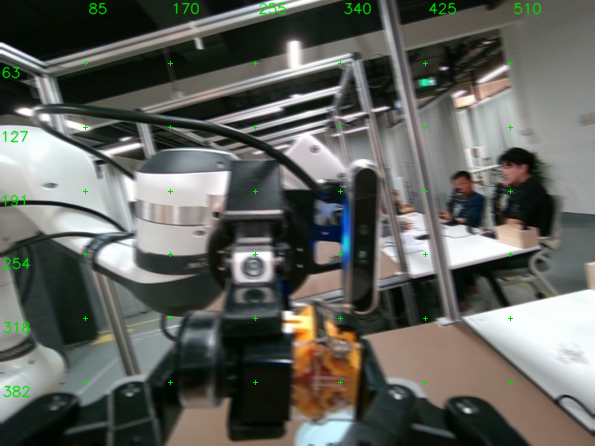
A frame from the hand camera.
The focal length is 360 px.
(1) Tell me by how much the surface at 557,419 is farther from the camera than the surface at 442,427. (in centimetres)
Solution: Around 62.1 cm deeper.
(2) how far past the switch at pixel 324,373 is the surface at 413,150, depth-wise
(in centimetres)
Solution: 106.4 cm, approximately.
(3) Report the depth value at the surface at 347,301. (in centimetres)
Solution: 23.7 cm or so.
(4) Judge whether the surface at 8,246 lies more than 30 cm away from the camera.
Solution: yep
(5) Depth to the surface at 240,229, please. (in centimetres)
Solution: The surface at 240,229 sits about 15.7 cm away.
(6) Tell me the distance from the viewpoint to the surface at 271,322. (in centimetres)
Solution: About 12.4 cm from the camera.
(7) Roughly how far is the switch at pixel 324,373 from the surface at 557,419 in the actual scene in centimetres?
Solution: Straight line: 86.1 cm.
